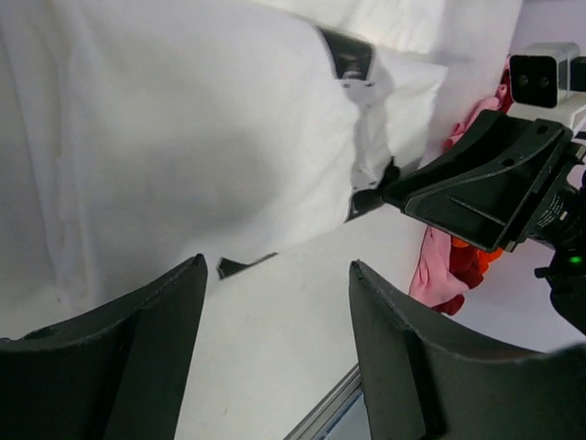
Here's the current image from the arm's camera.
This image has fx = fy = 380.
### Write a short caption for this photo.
Robot grippers handling white fabric

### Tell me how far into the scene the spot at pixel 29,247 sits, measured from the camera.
Roughly 135 millimeters

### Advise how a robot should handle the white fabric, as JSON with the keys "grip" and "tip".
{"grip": "gentle pinch on an edge", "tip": "lift slowly so the fabric does not snag or bunch up"}

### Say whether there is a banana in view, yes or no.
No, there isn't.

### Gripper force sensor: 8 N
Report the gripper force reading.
The gripper force reading is 8 N.

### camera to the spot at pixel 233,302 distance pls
Roughly 239 millimeters

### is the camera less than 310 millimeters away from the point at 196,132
Yep

